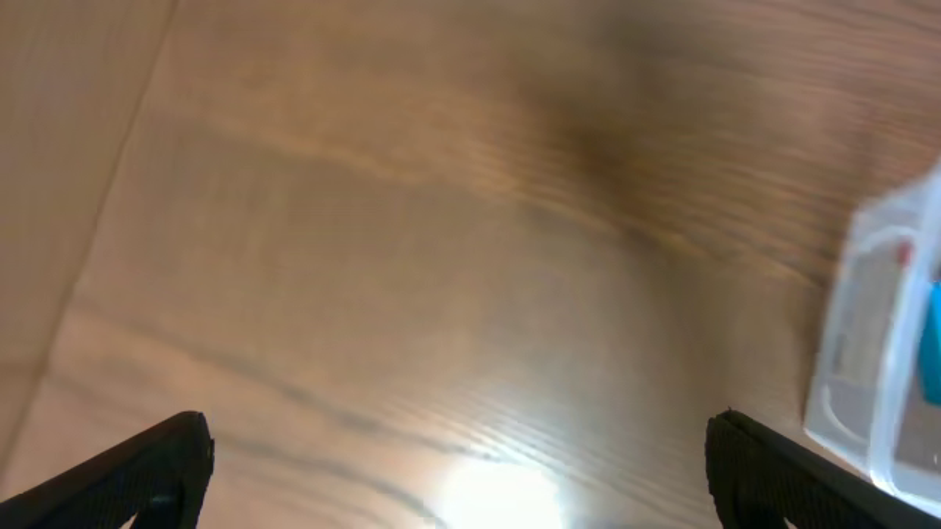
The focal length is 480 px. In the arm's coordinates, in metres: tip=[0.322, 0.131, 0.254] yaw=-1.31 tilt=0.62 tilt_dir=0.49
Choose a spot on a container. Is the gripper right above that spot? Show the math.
Container: at (871, 419)
Going straight down, the gripper lands at: (528, 361)
Gap right in the image: about 0.176 m
Gap up in the image: about -0.021 m
Image right, in the arm's axes = (cos(yaw), sin(yaw)) = (cos(-1.31), sin(-1.31)) = (0.258, -0.966)
Image up, in the arm's axes = (-sin(yaw), cos(yaw)) = (0.966, 0.258)
Move = gap right * image right + gap up * image up = 0.176 * (0.258, -0.966) + (-0.021) * (0.966, 0.258) = (0.025, -0.175) m
Goal = tip + move = (0.322, 0.131) + (0.025, -0.175) = (0.347, -0.044) m
Length of the move = sqrt(0.025^2 + (-0.175)^2) = 0.177 m
Lined up (within 0.02 m)? 0.177 >= 0.02, so no
